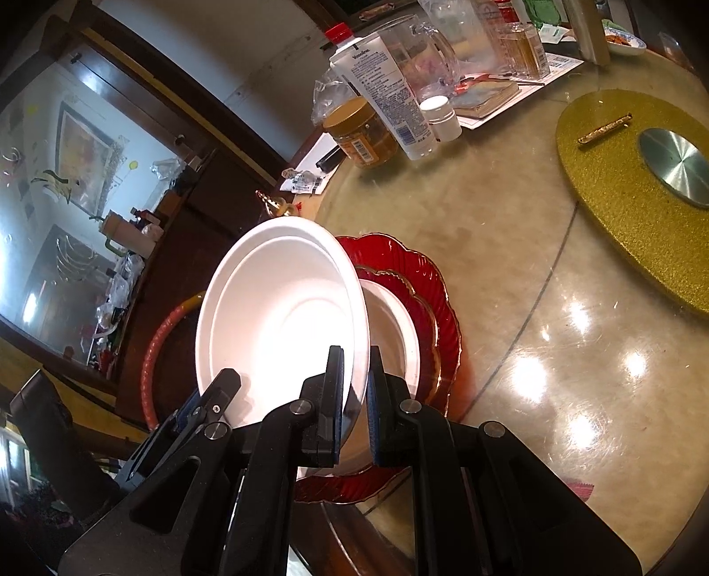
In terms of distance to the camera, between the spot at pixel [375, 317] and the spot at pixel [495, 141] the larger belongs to the spot at pixel [495, 141].
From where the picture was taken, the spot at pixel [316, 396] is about 9cm away.
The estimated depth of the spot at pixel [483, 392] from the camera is 18cm.
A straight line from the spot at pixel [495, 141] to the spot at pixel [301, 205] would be 33cm long.
